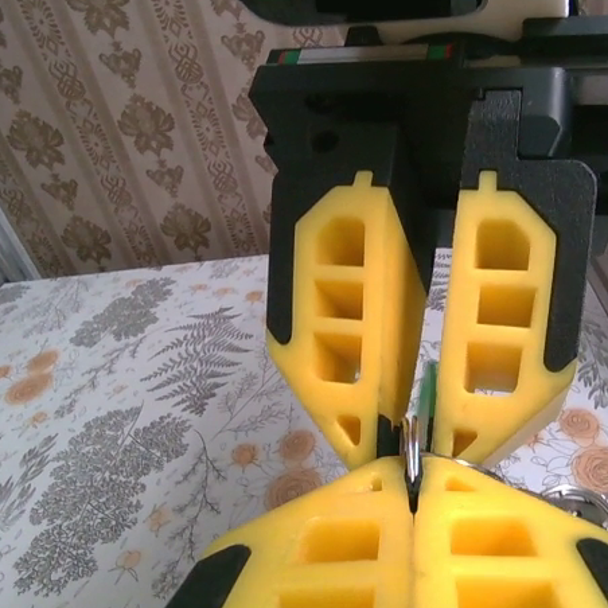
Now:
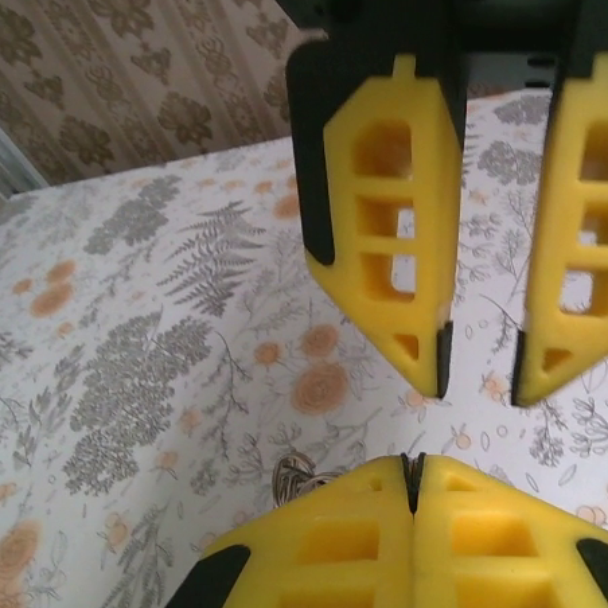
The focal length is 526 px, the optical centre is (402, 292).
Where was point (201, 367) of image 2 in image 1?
[176, 465]
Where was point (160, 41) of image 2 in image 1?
[176, 159]
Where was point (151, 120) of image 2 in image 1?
[154, 226]
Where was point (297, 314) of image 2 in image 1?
[278, 418]
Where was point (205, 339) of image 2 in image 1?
[183, 437]
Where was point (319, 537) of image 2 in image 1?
on the gripper
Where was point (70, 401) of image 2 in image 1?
[33, 493]
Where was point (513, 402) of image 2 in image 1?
moved
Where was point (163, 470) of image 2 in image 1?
[124, 570]
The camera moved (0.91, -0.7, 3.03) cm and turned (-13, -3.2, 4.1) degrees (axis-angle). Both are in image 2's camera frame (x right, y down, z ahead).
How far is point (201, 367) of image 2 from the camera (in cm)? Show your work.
Match in image 1: (176, 465)
Lens distortion: small
Without the rotation = (176, 465) rotated by (13, 3.2, -4.1) degrees = (228, 351)
Shift in x = 228 - 201 = 27 px
Pixels from centre = 228 - 402 = -174 px
Depth = (focal length · move right - pixels from centre · move ahead) / shift = (526 · 0.91 - (-174) · 3.03) / 27 = (478.66 - (-527.22)) / 27 = 1005.88 / 27 = 37.3 cm
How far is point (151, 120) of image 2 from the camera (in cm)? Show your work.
Match in image 1: (154, 226)
Lens distortion: small
Without the rotation = (154, 226) rotated by (13, 3.2, -4.1) degrees = (169, 120)
Shift in x = 169 - 151 = 18 px
Pixels from centre = 169 - 402 = -233 px
Depth = (focal length · move right - pixels from centre · move ahead) / shift = (526 · 0.91 - (-233) · 3.03) / 18 = (478.66 - (-705.99)) / 18 = 1184.65 / 18 = 65.8 cm
